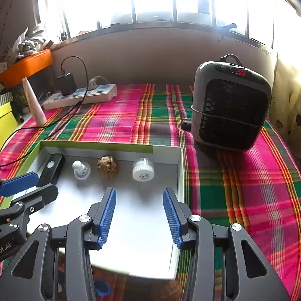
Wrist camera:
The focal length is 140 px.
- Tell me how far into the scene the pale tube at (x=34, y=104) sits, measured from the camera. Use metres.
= 0.257
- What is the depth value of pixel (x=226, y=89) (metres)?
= 0.148
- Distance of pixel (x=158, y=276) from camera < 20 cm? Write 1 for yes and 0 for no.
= 1
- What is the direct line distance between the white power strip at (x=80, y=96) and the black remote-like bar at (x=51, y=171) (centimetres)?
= 26.1
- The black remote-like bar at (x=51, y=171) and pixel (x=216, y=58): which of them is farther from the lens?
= pixel (x=216, y=58)
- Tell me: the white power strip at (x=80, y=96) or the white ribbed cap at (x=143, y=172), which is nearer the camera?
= white ribbed cap
